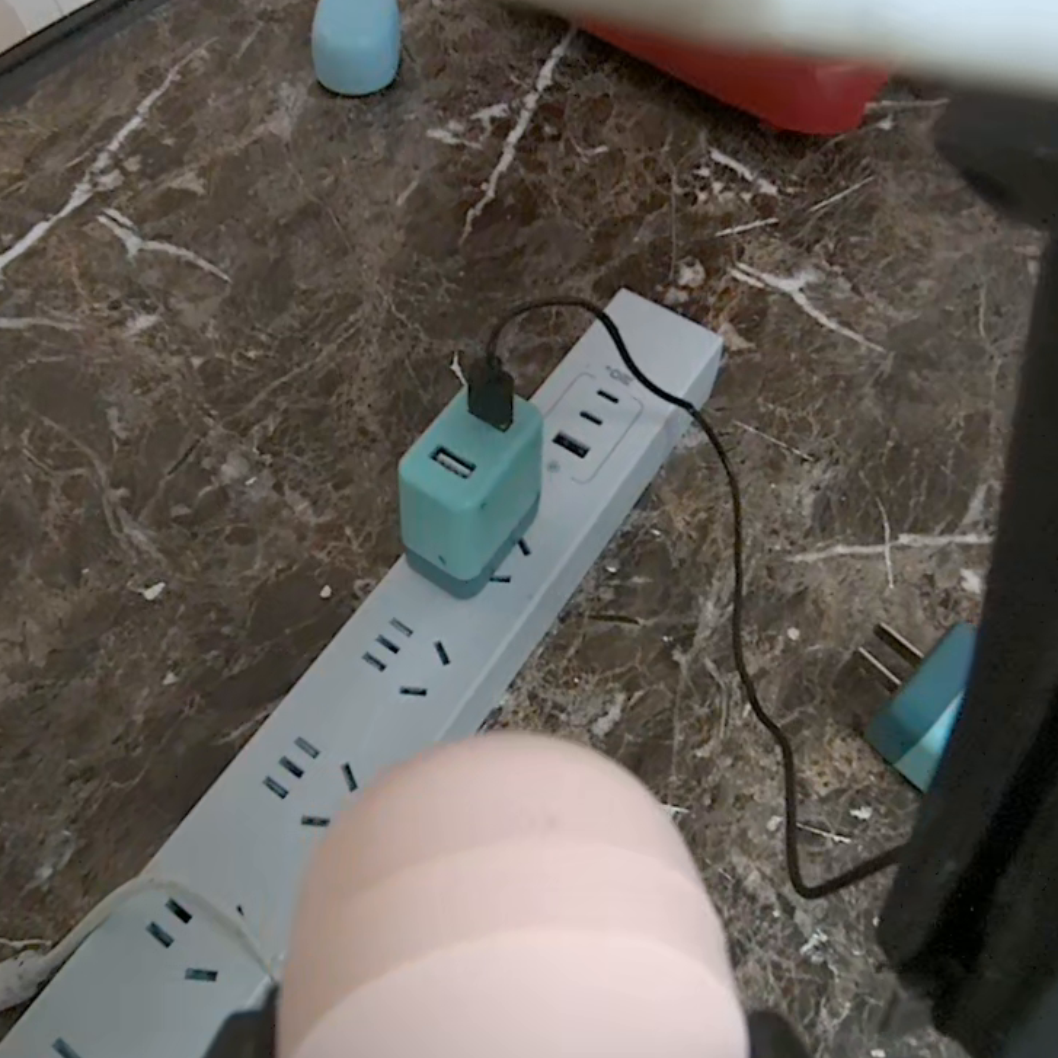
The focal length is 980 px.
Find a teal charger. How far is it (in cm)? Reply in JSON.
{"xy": [472, 475], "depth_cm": 25.8}
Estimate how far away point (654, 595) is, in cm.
33.0
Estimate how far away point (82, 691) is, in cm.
30.5
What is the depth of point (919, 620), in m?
0.328
